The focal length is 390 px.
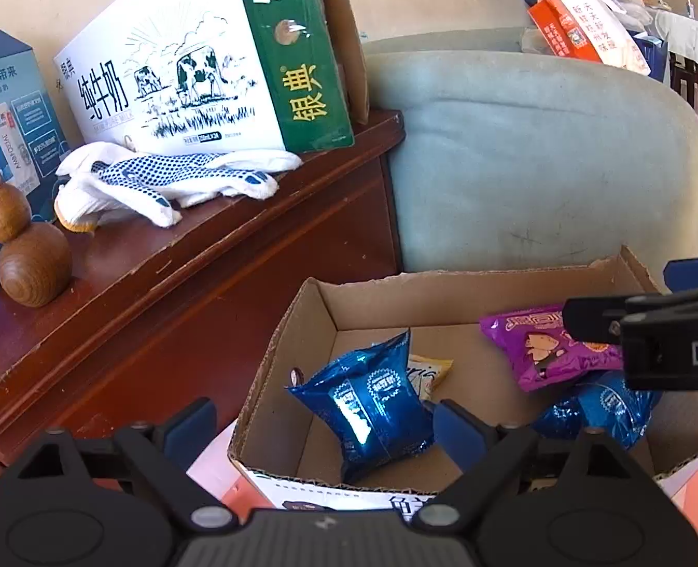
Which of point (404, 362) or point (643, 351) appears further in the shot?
point (404, 362)

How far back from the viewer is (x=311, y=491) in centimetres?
19.1

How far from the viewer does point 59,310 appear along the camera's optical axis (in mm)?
184

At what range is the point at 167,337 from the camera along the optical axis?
246 millimetres

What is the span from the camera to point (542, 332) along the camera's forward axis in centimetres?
25.2

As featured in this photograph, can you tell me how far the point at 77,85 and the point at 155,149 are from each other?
0.163 meters

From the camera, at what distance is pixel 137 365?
232mm

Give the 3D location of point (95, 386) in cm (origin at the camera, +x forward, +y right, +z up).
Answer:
(21.0, -16.7, -6.6)

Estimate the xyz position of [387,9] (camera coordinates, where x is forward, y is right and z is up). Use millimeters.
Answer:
(786, 105, 686)

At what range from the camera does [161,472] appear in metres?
0.068

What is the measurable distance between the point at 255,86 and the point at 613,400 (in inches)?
12.35

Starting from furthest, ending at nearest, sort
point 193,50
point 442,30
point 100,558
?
point 442,30
point 193,50
point 100,558

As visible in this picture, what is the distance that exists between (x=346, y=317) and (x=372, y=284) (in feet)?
0.151

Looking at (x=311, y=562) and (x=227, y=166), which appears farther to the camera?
(x=227, y=166)

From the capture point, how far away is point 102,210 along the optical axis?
27.3cm

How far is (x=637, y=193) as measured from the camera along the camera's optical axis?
234 millimetres

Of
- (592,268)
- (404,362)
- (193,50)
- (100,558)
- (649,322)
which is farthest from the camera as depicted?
(592,268)

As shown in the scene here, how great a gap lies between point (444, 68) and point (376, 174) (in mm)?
126

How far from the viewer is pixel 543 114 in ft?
0.846

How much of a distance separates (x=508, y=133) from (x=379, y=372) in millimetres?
225

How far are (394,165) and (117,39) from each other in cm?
31.7

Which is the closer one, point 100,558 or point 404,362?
point 100,558

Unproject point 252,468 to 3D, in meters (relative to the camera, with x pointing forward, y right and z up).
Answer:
(0.193, -0.053, -0.102)
